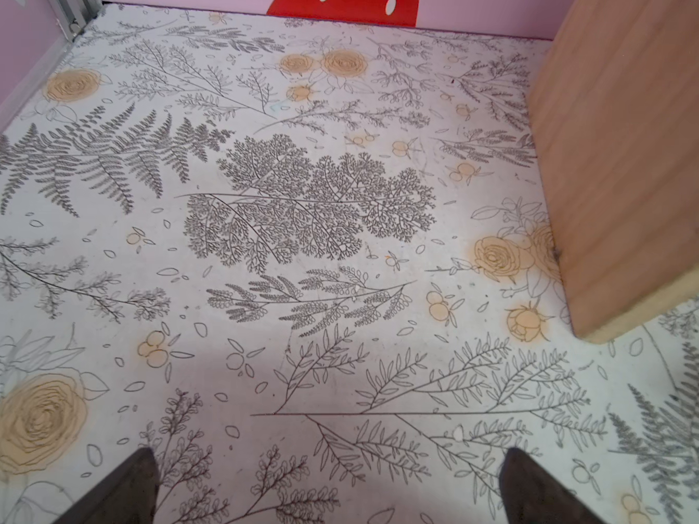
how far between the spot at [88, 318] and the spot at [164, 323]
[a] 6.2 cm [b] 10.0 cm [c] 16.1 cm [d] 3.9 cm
[d]
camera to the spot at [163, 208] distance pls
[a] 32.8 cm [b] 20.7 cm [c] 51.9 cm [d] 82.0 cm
[b]
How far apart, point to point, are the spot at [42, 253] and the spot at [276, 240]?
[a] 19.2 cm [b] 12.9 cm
[b]
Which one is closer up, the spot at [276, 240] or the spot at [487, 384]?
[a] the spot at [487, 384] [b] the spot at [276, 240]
[a]
